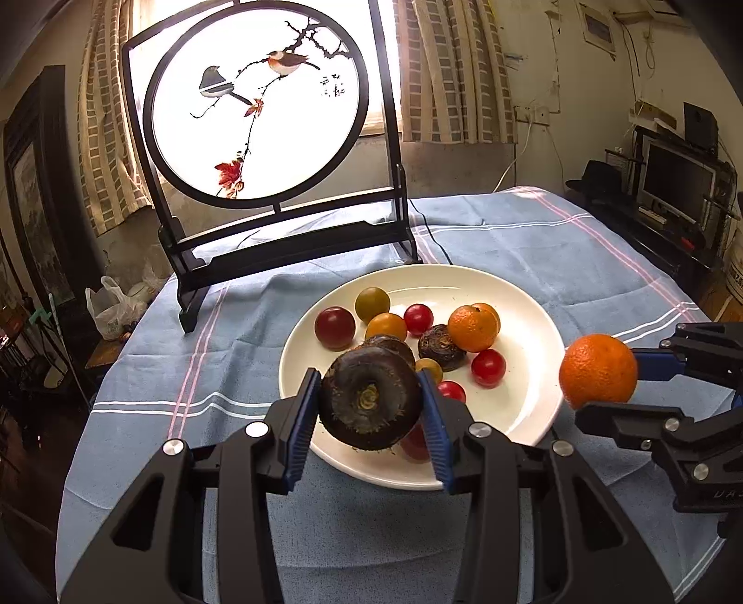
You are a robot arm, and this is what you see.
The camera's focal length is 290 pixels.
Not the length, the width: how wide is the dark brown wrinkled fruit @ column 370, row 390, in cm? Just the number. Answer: 3.9
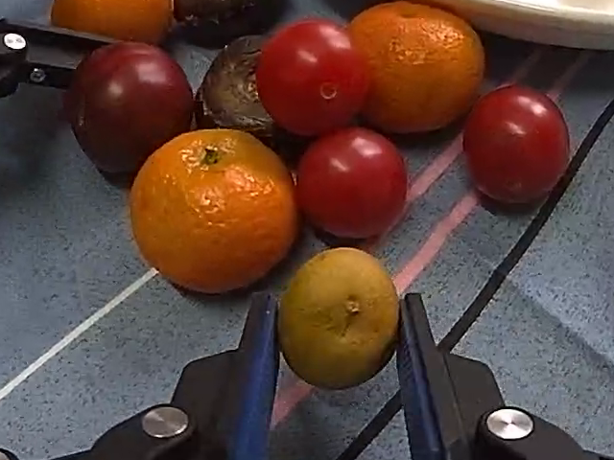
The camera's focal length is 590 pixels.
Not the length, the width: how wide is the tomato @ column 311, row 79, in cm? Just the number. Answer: 2.8
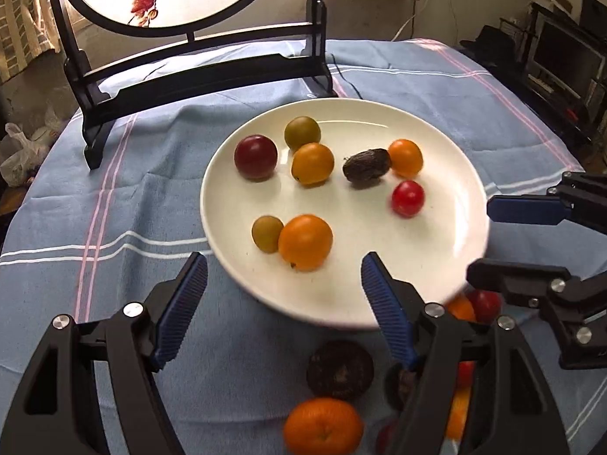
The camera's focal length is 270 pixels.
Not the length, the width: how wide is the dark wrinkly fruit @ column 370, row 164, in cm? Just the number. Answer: 2.7
